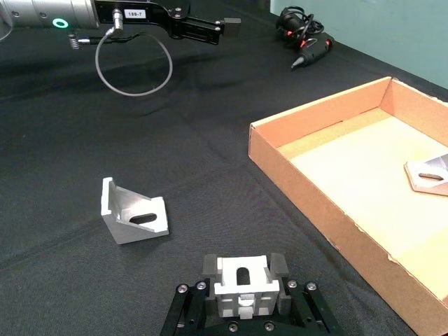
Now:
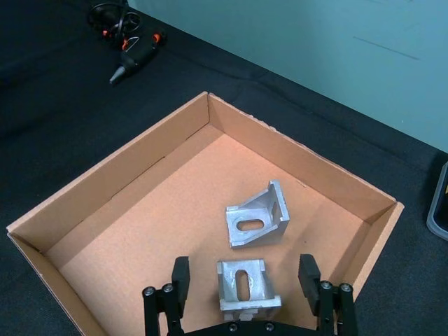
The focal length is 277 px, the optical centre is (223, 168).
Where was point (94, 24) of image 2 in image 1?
[278, 27]
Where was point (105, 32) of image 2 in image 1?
[289, 32]
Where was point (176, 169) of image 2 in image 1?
[354, 131]
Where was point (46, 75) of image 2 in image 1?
[237, 56]
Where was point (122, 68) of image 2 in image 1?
[302, 58]
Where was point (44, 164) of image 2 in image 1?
[245, 107]
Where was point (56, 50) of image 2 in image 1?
[242, 42]
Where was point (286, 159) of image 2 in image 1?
out of view
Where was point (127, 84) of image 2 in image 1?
[302, 71]
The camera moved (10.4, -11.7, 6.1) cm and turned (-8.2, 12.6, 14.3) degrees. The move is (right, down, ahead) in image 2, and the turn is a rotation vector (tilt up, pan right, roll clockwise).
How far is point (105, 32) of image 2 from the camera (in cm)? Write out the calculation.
Same point in image 1: (289, 32)
Lens distortion: small
Without the rotation = (289, 32) rotated by (8.2, -12.6, -14.3) degrees = (187, -24)
Parallax in x = 187 - 105 = 82 px
Pixels from centre = 187 - 223 = -36 px
Depth = (focal length * move right - pixels from centre * move ahead) / parallax = (277 * 10.4 - (-36) * 6.1) / 82 = (2880.8 - (-219.6)) / 82 = 3100.4 / 82 = 37.8 cm
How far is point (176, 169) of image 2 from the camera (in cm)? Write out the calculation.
Same point in image 1: (354, 131)
Lens distortion: small
Without the rotation = (354, 131) rotated by (8.2, -12.6, -14.3) degrees = (272, 71)
Parallax in y = 71 - 169 = -98 px
Pixels from centre = 71 - 168 = -97 px
Depth = (focal length * move down - pixels from centre * move ahead) / parallax = (277 * (-11.7) - (-97) * 6.1) / (-98) = (-3240.9 - (-591.7)) / (-98) = -2649.2 / (-98) = 27.0 cm
